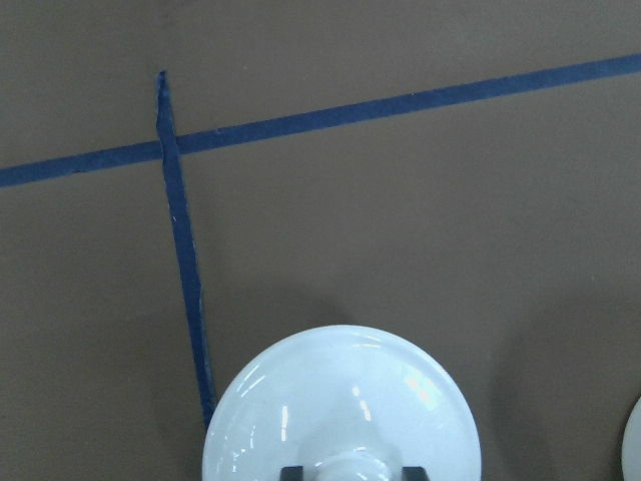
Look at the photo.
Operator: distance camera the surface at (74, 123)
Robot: 226 mm
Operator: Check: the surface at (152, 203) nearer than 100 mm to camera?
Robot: no
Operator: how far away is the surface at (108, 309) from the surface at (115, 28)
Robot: 138 mm
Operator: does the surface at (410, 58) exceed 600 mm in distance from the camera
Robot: no
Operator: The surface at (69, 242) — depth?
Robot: 224 mm
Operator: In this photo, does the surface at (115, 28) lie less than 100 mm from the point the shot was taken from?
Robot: no
